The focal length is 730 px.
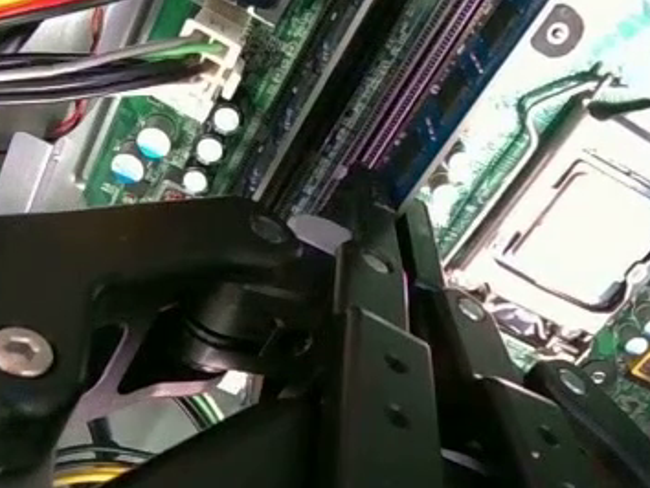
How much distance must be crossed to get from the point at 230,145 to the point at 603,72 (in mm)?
88

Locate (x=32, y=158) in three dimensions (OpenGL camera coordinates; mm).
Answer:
(-76, 22, -187)

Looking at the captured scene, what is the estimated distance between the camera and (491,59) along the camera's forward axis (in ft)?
0.535

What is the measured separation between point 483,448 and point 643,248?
0.374ft

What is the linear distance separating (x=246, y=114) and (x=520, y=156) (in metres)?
0.067

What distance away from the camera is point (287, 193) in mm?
180

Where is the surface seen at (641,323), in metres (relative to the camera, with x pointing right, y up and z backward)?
(0.087, -0.022, -0.198)

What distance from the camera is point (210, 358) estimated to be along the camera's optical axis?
0.110m

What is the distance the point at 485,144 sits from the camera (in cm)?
17.7

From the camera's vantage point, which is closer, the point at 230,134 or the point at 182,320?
the point at 182,320

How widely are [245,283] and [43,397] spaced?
0.042m

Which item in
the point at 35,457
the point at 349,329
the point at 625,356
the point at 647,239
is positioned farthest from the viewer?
the point at 625,356

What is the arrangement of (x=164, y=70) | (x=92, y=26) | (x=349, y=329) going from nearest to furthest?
(x=349, y=329) → (x=164, y=70) → (x=92, y=26)

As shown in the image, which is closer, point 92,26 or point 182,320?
point 182,320

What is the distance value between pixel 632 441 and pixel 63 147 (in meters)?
0.151

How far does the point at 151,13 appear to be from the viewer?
165 mm

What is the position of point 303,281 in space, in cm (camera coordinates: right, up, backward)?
(-0.3, -0.6, -11.4)

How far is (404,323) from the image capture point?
0.110 metres

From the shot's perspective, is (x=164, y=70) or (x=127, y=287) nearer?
(x=127, y=287)

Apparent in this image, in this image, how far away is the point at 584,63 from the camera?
16.7 centimetres

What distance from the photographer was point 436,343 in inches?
4.63

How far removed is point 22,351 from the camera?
2.83 inches

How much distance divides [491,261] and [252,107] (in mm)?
74
